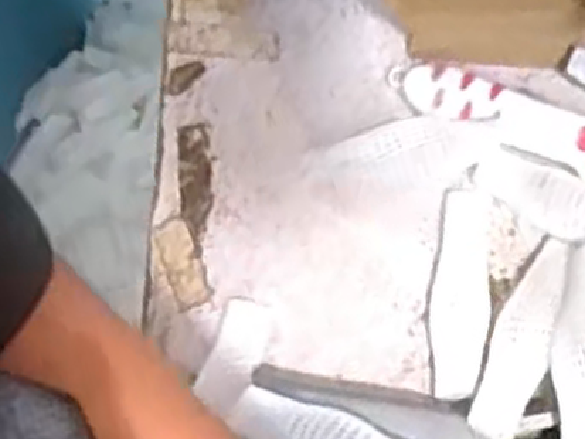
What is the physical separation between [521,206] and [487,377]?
0.086 meters

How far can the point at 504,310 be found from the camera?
46.9 centimetres

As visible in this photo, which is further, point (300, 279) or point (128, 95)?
point (128, 95)

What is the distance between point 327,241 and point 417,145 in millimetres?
59

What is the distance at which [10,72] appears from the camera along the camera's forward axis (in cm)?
170.2

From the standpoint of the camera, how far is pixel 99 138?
4.824 feet

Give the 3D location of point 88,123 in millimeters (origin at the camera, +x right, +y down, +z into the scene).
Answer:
(-246, -119, 1477)

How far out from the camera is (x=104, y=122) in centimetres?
147.4

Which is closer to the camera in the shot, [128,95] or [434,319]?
[434,319]

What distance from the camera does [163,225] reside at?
0.533 meters

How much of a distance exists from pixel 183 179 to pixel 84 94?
99.0 centimetres

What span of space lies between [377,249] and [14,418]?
0.873 feet

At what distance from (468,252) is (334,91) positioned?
0.100 m

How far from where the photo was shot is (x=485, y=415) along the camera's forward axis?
452 millimetres

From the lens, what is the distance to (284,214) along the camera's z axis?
0.519m

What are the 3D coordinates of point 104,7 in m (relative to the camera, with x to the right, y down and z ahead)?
(-0.247, -0.286, 1.599)

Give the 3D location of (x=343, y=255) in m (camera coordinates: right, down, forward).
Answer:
(0.023, 0.016, 0.509)

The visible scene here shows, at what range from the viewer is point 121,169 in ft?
4.810

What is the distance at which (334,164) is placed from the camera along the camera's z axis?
51.1 centimetres

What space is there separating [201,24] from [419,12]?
0.435ft
